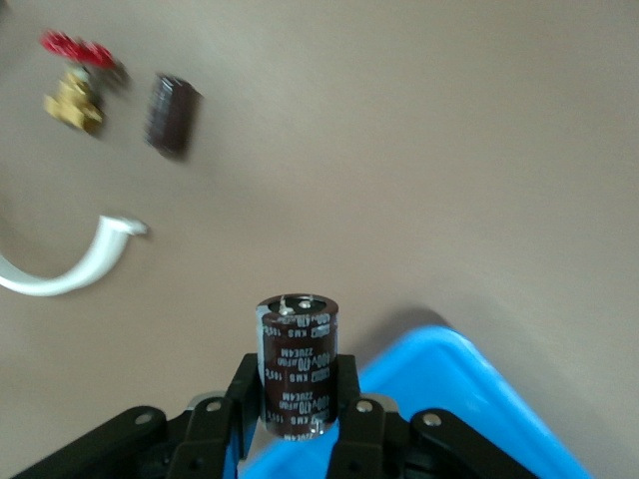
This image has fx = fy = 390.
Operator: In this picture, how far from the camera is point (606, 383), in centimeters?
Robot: Roughly 34.3 cm.
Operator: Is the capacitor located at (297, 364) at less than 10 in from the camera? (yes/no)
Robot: Yes.
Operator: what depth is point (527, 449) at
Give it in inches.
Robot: Roughly 13.9 in.
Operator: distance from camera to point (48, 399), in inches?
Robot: 15.5 in from the camera.
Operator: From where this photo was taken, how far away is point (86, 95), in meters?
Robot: I'd say 0.343 m.
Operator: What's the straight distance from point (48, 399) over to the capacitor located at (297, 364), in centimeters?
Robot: It comes to 39.8 cm.
